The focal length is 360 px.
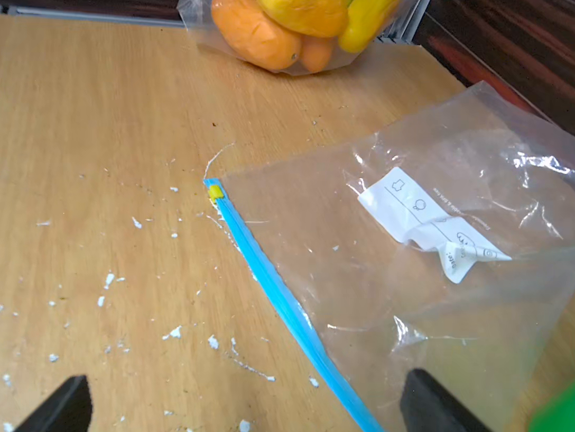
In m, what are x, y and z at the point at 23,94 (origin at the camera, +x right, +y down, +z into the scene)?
(-0.265, -0.113, 0.315)

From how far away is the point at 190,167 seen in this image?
1.069 ft

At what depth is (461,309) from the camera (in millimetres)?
317

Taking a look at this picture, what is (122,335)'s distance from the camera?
0.22 m

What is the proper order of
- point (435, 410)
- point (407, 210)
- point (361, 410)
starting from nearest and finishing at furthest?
point (435, 410), point (361, 410), point (407, 210)

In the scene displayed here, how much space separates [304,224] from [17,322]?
22.5 cm

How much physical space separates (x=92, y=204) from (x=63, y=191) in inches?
1.04

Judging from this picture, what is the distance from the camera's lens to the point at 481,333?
1.006 ft

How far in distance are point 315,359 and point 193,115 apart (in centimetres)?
25.6

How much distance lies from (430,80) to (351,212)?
345mm

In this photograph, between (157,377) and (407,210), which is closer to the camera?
(157,377)

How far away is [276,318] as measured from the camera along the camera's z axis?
0.860 ft

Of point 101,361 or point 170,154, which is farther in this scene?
point 170,154

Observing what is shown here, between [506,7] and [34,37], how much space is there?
645mm

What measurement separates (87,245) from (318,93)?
0.34 m

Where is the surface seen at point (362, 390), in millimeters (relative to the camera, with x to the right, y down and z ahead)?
(47, 106, 251)

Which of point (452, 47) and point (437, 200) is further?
point (452, 47)

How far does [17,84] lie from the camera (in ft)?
1.05

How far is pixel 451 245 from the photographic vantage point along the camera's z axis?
13.03 inches

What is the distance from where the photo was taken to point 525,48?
0.53 m

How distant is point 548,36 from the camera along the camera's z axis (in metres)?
0.50

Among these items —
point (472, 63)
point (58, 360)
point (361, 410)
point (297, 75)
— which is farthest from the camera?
point (472, 63)

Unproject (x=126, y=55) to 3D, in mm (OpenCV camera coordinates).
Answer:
(-198, -184, 401)
